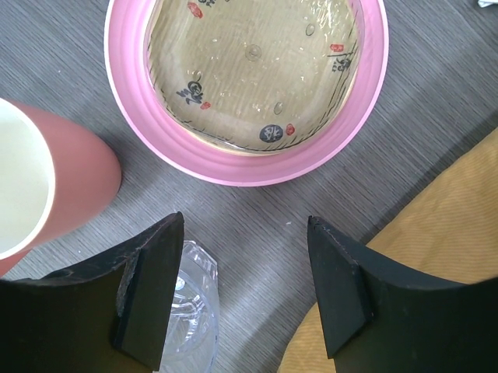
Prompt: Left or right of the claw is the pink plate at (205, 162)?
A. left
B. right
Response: A. left

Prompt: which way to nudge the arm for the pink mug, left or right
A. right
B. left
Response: B. left

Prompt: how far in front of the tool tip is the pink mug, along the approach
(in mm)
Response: 17 millimeters

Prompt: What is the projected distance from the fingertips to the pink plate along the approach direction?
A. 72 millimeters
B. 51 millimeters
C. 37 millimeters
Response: A. 72 millimeters

